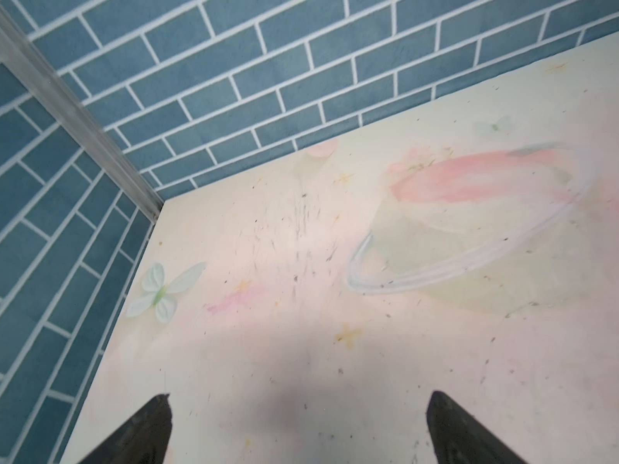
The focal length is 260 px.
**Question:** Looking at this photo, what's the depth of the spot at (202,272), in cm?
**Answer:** 34 cm

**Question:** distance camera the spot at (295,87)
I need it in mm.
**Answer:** 431 mm

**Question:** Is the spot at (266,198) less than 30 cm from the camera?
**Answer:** no

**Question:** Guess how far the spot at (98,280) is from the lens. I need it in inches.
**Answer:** 15 in

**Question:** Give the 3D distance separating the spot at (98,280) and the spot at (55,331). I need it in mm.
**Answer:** 88 mm

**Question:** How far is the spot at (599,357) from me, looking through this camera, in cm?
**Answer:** 17 cm

